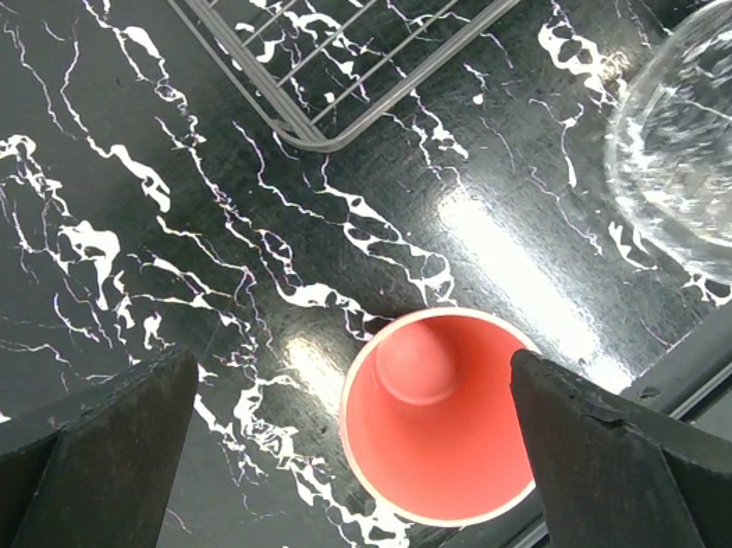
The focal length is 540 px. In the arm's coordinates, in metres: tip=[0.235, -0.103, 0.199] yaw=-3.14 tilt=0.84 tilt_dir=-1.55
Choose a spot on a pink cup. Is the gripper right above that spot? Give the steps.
Pink cup: at (437, 416)
Going straight down, the gripper lands at: (365, 312)
Gap right in the image ≈ 0.044 m
Gap up in the image ≈ -0.060 m
Image right, in the arm's axes = (cos(yaw), sin(yaw)) = (cos(-3.14), sin(-3.14)) = (-1.000, -0.002)
Image up, in the arm's axes = (-sin(yaw), cos(yaw)) = (0.002, -1.000)
Move = gap right × image right + gap up × image up = 0.044 × (-1.000, -0.002) + (-0.060) × (0.002, -1.000) = (-0.044, 0.060) m
Target = tip + move = (0.235, -0.103) + (-0.044, 0.060) = (0.191, -0.043) m
Distance to move = √((-0.044)² + 0.060²) = 0.074 m
Lined up (within 0.02 m)? 0.074 ≥ 0.02, so no
